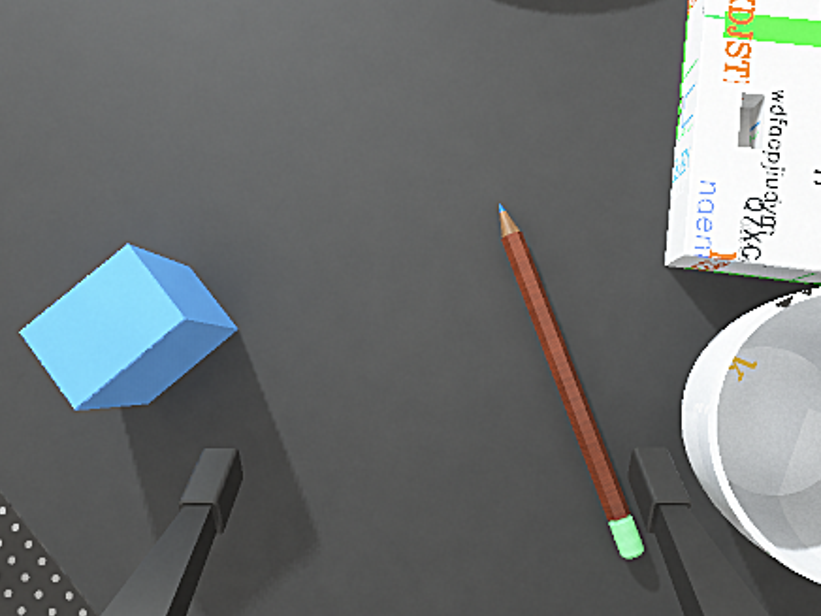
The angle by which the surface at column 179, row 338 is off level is 89°.
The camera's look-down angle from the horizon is 82°.
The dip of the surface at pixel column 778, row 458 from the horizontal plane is 0°.
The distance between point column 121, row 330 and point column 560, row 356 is 0.12 m.
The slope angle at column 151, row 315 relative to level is 0°.
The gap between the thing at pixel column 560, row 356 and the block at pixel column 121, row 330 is 0.09 m.
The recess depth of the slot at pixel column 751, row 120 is 0.01 m.
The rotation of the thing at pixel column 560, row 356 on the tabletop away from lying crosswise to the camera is 71°.
